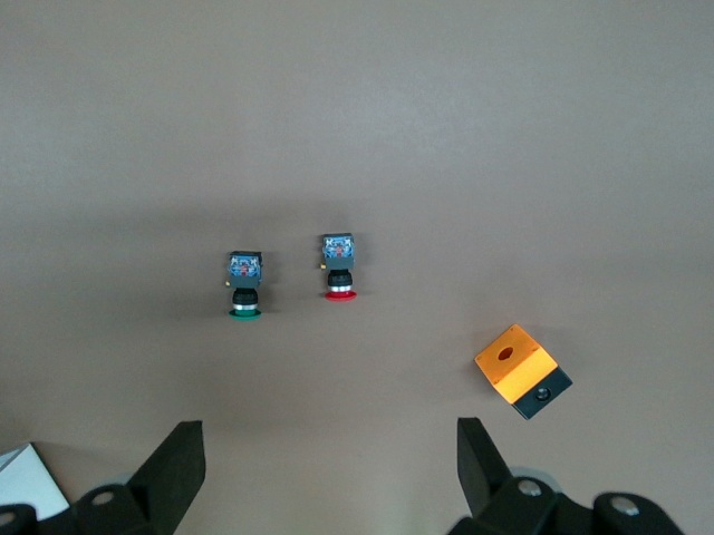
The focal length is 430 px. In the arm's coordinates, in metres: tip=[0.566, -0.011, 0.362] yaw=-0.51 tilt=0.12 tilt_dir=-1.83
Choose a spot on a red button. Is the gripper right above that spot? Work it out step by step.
Red button: at (337, 273)
Where the gripper would land: (338, 253)
Gap right in the picture ≈ -0.001 m
Gap up in the picture ≈ -0.025 m
Picture right, in the arm's axes = (cos(yaw), sin(yaw)) = (cos(-0.51), sin(-0.51)) = (0.873, -0.488)
Picture up, in the arm's axes = (-sin(yaw), cos(yaw)) = (0.488, 0.873)
Move = gap right × picture right + gap up × picture up = -0.001 × (0.873, -0.488) + (-0.025) × (0.488, 0.873) = (-0.013, -0.021) m
Goal = tip + move = (0.566, -0.011) + (-0.013, -0.021) = (0.553, -0.032) m
Distance to move = √((-0.013)² + (-0.021)²) = 0.025 m
Lined up (within 0.02 m)? 0.025 ≥ 0.02, so no
